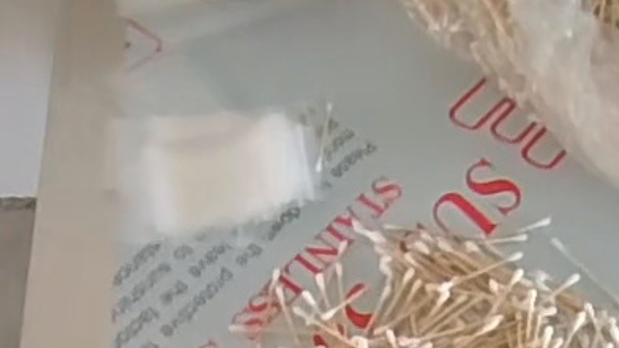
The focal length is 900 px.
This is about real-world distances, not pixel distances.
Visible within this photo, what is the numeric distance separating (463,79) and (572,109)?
17.3cm

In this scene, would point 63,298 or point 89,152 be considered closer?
point 63,298

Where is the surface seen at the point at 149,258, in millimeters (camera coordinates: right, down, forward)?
(-113, 59, 629)

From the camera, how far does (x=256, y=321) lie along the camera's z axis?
1.974 ft

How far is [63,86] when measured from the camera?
0.73m

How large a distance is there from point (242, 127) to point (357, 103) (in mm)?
101

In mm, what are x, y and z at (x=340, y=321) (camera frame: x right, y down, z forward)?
(20, 97, 598)

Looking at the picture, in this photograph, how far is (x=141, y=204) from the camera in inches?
25.38

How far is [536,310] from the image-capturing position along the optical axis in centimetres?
59.6

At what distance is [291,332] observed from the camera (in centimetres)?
59.3

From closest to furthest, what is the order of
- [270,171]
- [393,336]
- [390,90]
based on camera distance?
1. [393,336]
2. [270,171]
3. [390,90]

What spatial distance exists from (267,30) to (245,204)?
19.2 cm

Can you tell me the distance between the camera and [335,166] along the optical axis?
2.239ft

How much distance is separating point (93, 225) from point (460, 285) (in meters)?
0.26

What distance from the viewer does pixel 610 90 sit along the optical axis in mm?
575

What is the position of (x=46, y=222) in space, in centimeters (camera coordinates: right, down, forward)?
(-19.0, 3.5, 64.3)

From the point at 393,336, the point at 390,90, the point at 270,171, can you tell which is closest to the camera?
the point at 393,336

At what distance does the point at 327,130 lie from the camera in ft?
2.30

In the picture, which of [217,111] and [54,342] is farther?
[217,111]

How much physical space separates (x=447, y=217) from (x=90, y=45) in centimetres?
33.1

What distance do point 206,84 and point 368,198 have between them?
0.547ft

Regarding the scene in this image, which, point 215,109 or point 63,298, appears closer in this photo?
point 63,298

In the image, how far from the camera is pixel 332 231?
646 mm
